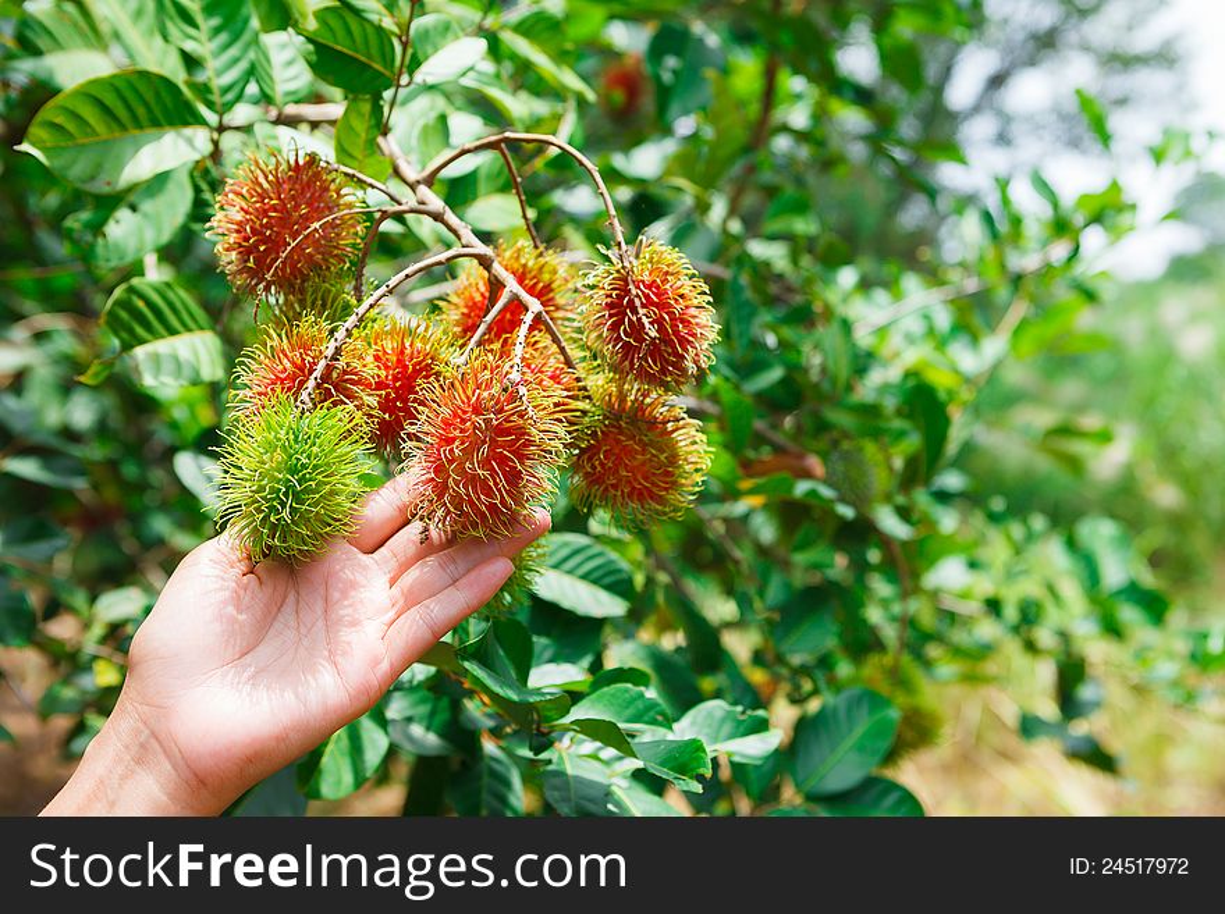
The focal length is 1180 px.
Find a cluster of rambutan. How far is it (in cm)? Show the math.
Pixel: (444, 394)
Edges: (244, 356), (699, 427)
Size in the image = √((699 − 244)² + (427 − 356)²) = 461 px
Real size ≈ 16.4 cm
Distance = focal length × real size ÷ size in the image = 1180 × 16.4 ÷ 461 = 42.0 cm
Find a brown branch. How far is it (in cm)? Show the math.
Pixel: (473, 239)
Edges: (382, 137), (577, 373)
Size in the image = √((577 − 382)² + (373 − 137)²) = 306 px
Real size ≈ 11.1 cm
Distance = focal length × real size ÷ size in the image = 1180 × 11.1 ÷ 306 = 42.8 cm
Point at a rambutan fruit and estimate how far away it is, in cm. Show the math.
Pixel: (483, 450)
Edges: (454, 534), (511, 365)
Size in the image = √((511 − 454)² + (534 − 365)²) = 178 px
Real size ≈ 6.1 cm
Distance = focal length × real size ÷ size in the image = 1180 × 6.1 ÷ 178 = 40.4 cm
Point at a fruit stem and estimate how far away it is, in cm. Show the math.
Pixel: (532, 139)
Edges: (437, 156), (610, 195)
Size in the image = √((610 − 437)² + (195 − 156)²) = 177 px
Real size ≈ 6.5 cm
Distance = focal length × real size ÷ size in the image = 1180 × 6.5 ÷ 177 = 43.3 cm
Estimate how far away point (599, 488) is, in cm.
44.1
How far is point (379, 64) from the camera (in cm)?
46.1
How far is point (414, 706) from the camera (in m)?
0.524
